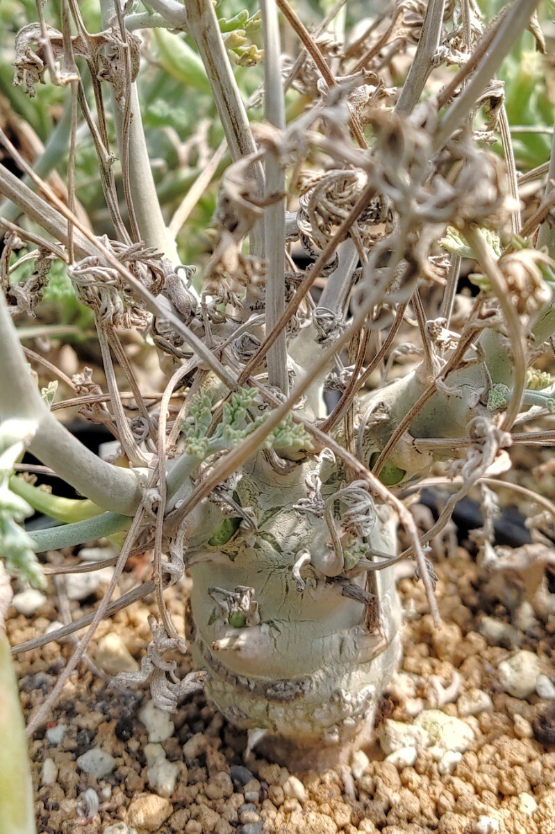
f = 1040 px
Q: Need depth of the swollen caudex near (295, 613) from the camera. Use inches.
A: Depth: 6.3 inches.
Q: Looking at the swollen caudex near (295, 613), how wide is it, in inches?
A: About 1.3 inches across.
